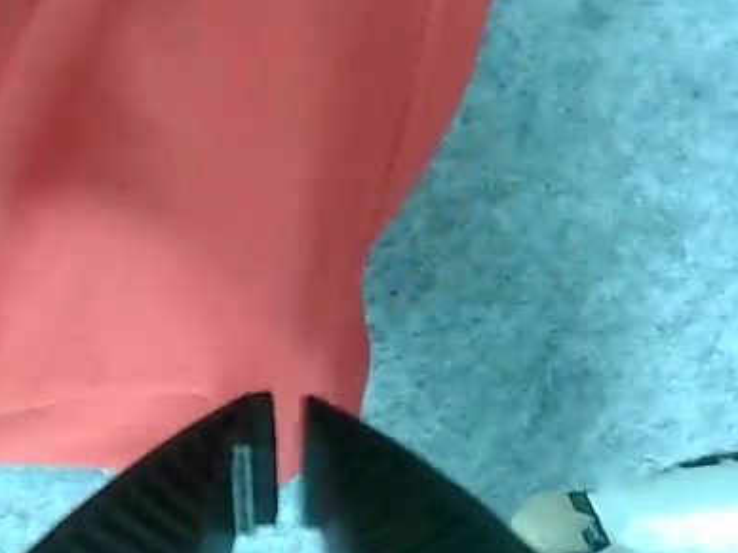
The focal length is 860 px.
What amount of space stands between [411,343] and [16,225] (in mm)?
83

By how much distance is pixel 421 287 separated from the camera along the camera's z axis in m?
0.171

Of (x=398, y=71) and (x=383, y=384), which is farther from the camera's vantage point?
(x=383, y=384)

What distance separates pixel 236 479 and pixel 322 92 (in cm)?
6.0

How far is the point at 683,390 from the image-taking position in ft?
0.669

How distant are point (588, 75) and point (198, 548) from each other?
0.102 metres

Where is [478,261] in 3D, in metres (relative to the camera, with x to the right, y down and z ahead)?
(0.021, -0.003, 0.170)

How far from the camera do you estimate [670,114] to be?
159mm

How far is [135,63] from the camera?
12.2cm

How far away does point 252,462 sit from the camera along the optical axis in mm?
119

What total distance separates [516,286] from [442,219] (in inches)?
0.98

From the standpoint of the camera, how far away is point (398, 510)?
105 mm

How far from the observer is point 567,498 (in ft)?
0.733

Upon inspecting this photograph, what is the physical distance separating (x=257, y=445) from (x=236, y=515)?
10 millimetres

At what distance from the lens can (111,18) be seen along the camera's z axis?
0.398 feet

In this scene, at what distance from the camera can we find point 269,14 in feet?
0.419

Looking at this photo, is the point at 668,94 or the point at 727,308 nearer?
the point at 668,94

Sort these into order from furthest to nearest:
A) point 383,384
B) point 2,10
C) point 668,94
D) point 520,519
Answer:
point 520,519 → point 383,384 → point 668,94 → point 2,10

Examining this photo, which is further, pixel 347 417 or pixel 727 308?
pixel 727 308

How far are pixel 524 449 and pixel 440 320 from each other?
47mm

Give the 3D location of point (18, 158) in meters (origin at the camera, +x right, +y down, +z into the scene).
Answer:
(-0.051, -0.017, 0.123)

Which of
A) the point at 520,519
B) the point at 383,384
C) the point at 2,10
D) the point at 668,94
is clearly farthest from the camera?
the point at 520,519

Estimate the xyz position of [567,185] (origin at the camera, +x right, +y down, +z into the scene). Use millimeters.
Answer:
(37, -17, 164)
